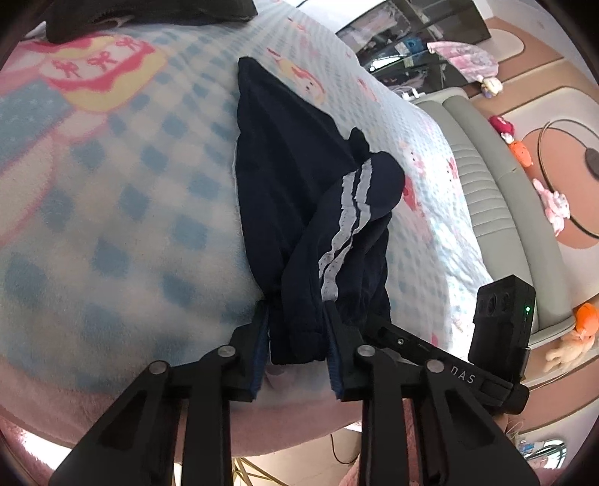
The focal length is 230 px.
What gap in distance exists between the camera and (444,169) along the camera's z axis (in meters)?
0.742

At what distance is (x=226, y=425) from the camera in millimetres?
47

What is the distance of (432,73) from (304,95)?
7.659 feet

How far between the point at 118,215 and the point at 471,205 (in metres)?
1.115

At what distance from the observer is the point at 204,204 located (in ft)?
0.334

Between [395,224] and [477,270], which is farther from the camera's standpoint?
[477,270]

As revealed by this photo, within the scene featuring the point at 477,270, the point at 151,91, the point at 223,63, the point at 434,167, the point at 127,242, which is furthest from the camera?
the point at 434,167

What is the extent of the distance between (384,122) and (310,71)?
0.381 metres

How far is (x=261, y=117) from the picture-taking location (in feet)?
0.489

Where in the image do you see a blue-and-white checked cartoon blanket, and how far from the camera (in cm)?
[112,209], 6.4 cm

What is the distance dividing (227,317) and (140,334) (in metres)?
0.038

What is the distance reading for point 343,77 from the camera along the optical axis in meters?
0.488

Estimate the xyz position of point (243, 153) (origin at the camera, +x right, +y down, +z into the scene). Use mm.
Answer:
(-31, -58, 131)

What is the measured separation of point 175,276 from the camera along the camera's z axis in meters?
0.081

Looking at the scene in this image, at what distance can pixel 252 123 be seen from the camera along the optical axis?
0.145 m

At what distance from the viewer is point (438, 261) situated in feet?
1.307

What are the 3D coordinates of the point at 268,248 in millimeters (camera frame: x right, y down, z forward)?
(-12, 0, 114)

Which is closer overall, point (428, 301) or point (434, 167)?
point (428, 301)
